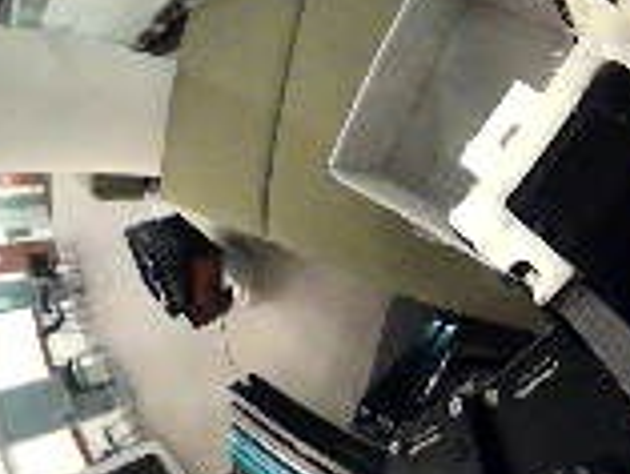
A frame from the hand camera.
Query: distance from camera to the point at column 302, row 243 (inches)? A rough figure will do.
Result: About 25 in.
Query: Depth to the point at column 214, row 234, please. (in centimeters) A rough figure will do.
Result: 167 cm from the camera.
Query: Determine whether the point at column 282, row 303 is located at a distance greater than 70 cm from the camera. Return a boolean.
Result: True
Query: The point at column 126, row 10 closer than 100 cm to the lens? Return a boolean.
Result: False
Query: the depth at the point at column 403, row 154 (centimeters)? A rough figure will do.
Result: It's 45 cm away.
